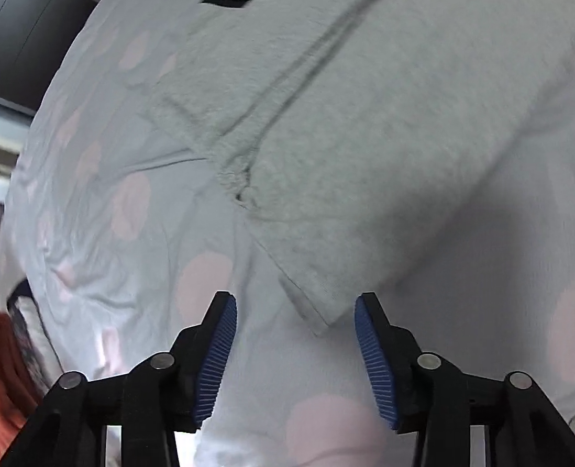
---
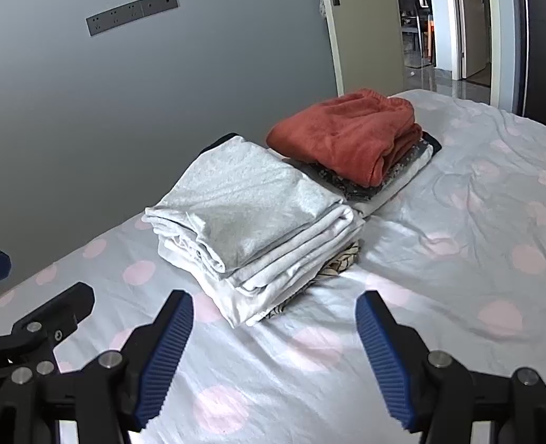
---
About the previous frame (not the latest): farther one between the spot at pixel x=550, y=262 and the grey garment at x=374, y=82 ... the grey garment at x=374, y=82
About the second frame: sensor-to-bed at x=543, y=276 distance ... 15.1 inches
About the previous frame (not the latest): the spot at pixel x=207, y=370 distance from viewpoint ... 3.2 inches
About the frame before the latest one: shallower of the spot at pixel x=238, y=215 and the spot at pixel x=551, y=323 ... the spot at pixel x=551, y=323
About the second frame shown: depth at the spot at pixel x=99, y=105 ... 47.6 inches
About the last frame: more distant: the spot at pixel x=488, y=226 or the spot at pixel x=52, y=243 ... the spot at pixel x=52, y=243
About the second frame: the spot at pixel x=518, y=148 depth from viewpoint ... 26.6 inches
